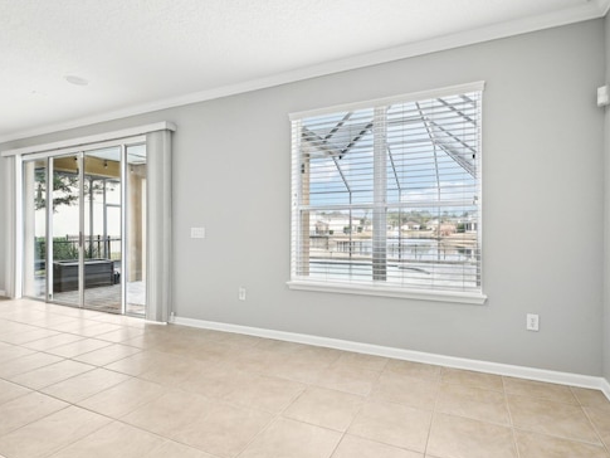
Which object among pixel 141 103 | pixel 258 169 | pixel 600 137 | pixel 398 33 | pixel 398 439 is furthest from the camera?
pixel 141 103

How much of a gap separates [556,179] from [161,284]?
13.9 ft

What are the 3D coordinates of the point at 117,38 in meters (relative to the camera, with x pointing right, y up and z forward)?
(-1.56, 1.60, 3.04)

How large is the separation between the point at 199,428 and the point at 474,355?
2140mm

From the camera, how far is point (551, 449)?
5.82ft

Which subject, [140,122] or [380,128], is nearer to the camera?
[380,128]

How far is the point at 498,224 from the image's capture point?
2.69m

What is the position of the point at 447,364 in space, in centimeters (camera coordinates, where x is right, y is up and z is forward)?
(122, -115, 287)

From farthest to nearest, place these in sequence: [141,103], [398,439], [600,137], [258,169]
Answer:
[141,103] > [258,169] > [600,137] > [398,439]

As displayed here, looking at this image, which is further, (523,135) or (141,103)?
(141,103)

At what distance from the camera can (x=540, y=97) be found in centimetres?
254

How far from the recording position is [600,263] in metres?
2.36

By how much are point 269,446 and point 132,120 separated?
4.45 m

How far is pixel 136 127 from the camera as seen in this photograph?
458 cm

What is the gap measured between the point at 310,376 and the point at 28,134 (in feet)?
20.3

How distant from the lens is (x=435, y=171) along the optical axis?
2952 mm

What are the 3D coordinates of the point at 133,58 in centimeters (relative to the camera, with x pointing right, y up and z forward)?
(-160, 161, 340)

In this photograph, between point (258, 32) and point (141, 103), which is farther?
point (141, 103)

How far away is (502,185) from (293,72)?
7.57 ft

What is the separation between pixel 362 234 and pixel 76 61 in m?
3.20

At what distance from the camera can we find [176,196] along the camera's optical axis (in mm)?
4445

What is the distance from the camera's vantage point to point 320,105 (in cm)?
351

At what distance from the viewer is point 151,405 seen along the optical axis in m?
2.39
